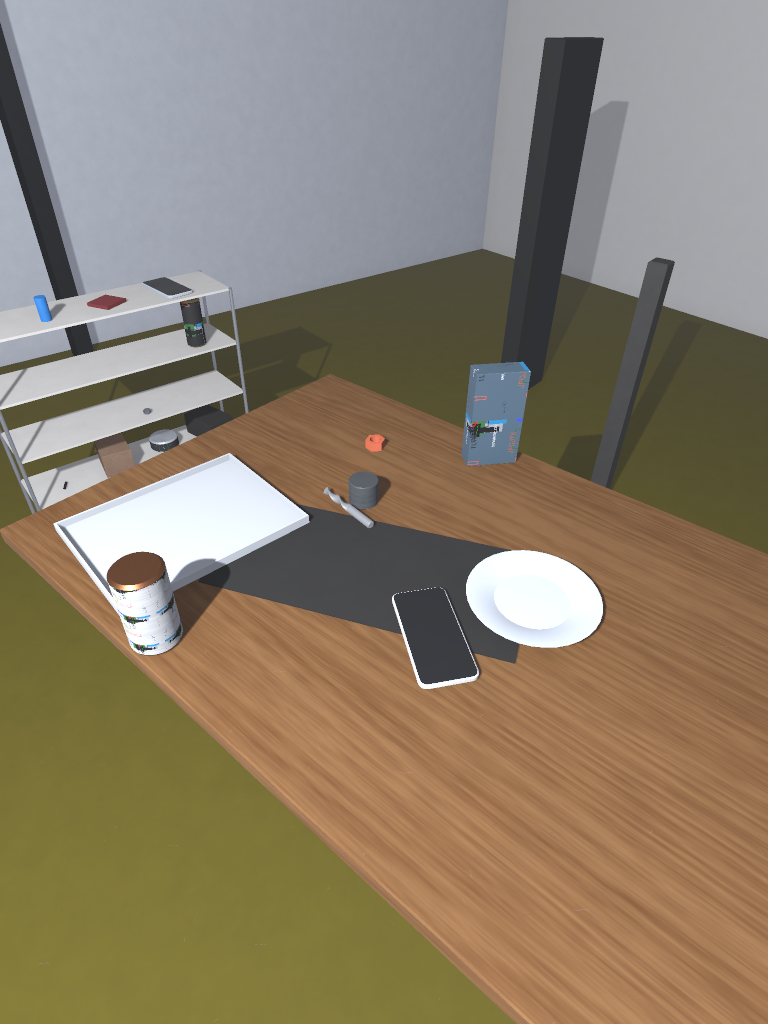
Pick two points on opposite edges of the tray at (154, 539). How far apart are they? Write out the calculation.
True span ≈ 31.1 cm
Opposite edges: (85, 568), (276, 490)
Span in pixels = √((276 − 85)² + (568 − 490)²) = 206 px
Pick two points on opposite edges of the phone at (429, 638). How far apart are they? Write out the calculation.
True span ≈ 7.6 cm
Opposite edges: (406, 646), (460, 629)
Span in pixels = √((460 − 406)² + (646 − 629)²) = 57 px
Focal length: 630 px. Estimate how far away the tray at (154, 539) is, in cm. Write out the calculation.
Distance = focal length × true span ÷ span in pixels = 630 × 31.1 ÷ 206 = 95.1 cm
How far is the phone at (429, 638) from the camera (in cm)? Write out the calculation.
Distance = focal length × true span ÷ span in pixels = 630 × 7.6 ÷ 57 = 84.0 cm
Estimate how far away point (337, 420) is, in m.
1.261
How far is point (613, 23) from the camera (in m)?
3.513
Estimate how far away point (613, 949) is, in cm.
54.7
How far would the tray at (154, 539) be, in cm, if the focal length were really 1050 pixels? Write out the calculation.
Distance = focal length × true span ÷ span in pixels = 1050 × 31.1 ÷ 206 = 158.5 cm
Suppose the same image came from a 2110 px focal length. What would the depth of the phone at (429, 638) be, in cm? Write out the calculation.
Distance = focal length × true span ÷ span in pixels = 2110 × 7.6 ÷ 57 = 281.3 cm
